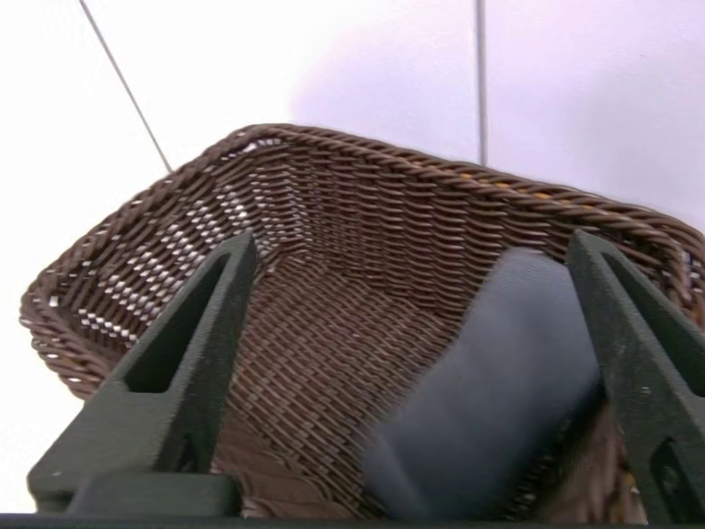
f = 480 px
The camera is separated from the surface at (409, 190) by 272 mm.
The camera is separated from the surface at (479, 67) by 213 mm.
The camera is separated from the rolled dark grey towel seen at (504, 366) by 199 mm.
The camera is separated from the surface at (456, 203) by 252 mm.
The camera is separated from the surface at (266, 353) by 308 mm.
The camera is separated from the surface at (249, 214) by 345 mm.
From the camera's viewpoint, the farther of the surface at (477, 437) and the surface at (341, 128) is the surface at (341, 128).
